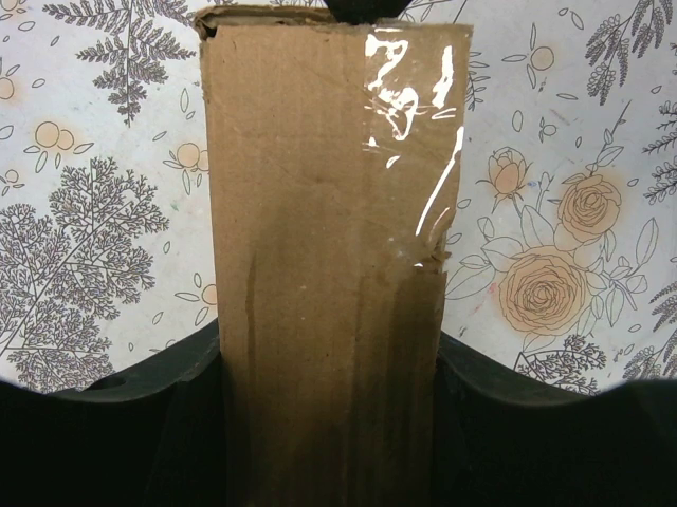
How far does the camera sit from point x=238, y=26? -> 7.7 centimeters or so.
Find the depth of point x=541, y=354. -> Maybe 18.8 centimeters.
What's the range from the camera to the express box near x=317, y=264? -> It's 8.4 centimeters away.
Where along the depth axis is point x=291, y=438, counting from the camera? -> Around 9.2 centimeters.
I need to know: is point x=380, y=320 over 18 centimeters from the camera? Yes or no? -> no
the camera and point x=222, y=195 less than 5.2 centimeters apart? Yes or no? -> no
